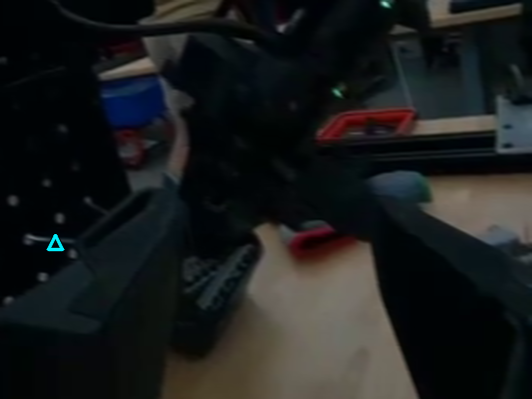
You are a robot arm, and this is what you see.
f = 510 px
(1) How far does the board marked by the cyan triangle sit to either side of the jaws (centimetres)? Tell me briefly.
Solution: Around 15.0cm to the left.
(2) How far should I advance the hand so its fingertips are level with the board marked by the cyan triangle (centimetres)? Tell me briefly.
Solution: Estimated 23.7cm.
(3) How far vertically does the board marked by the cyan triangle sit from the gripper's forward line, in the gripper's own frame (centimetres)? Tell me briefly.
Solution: Roughly 15.5cm down.
